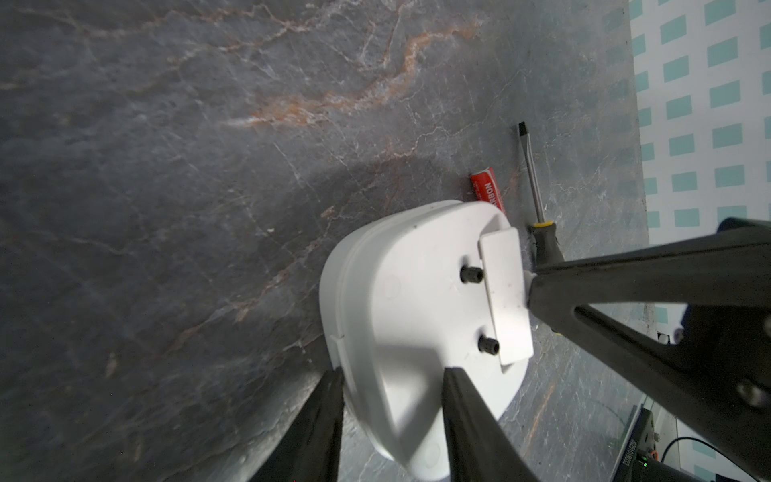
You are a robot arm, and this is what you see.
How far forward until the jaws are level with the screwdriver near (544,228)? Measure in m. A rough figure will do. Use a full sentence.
Only counting the approach direction, the screwdriver near (544,228) is forward of the fingertip plane by 0.12 m.

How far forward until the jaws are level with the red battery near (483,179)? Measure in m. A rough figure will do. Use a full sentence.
Only counting the approach direction, the red battery near (483,179) is forward of the fingertip plane by 0.10 m.

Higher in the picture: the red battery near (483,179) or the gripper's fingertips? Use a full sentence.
The red battery near (483,179) is higher in the picture.

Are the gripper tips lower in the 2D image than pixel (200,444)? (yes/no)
No.

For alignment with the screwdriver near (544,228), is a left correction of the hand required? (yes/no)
no

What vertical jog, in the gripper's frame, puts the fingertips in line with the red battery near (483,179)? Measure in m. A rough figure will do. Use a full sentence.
The TCP, moving up or down in the gripper frame to center on the red battery near (483,179), needs to go 0.04 m up.

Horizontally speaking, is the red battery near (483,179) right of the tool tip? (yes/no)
yes

